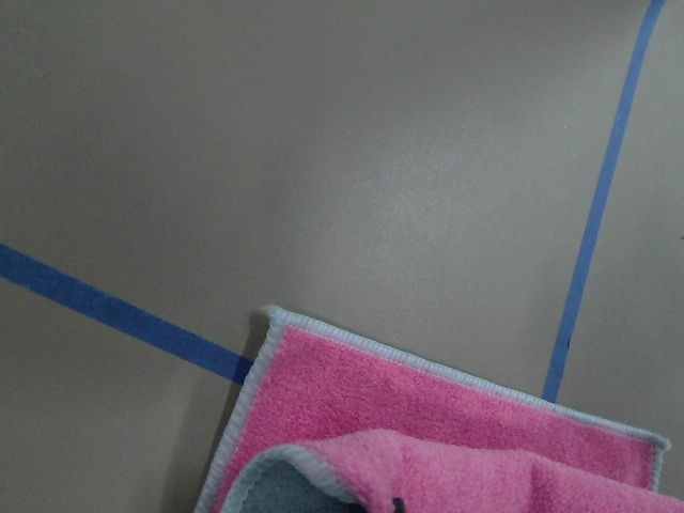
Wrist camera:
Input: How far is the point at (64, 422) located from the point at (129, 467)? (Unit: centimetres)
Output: about 2.8 centimetres
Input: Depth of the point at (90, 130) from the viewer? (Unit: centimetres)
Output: about 18.8 centimetres
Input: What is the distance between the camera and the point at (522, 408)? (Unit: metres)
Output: about 0.247 metres
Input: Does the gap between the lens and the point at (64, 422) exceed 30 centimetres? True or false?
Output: false
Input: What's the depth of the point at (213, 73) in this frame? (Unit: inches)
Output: about 8.3 inches
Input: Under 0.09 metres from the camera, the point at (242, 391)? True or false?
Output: false
